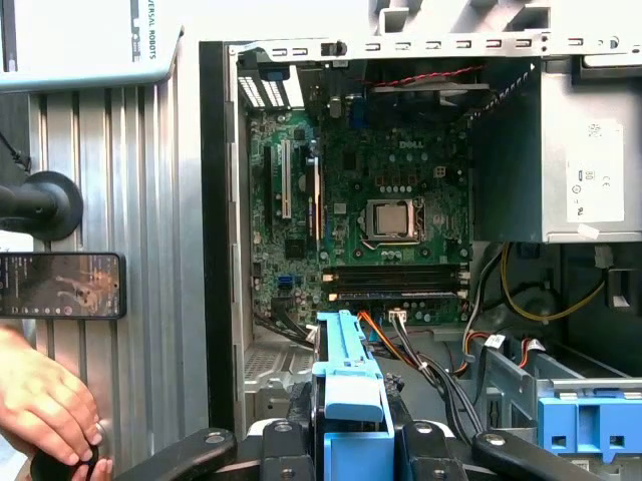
dist the blue carrier at (346, 381) to the phone at (61, 286)?
Answer: Around 456 millimetres.
the phone at (61, 286) further than 200 millimetres from cam
True or false?
Answer: true
Determine whether the blue carrier at (346, 381) or the point at (249, 368) is closer to the camera.
Answer: That would be the blue carrier at (346, 381).
what is distance of the point at (70, 61) to the camera
Answer: It's about 440 millimetres away.
Depth estimate for the point at (627, 33), please.
Answer: 285 millimetres or so.
How distant is the point at (67, 26) from the point at (220, 263)?
Answer: About 365 millimetres, straight-line.
From the camera, how far is the point at (341, 60)?
Answer: 294 millimetres or so.
Is the point at (220, 263) less than 200 millimetres away from where the picture was taken? True or false?
Answer: false
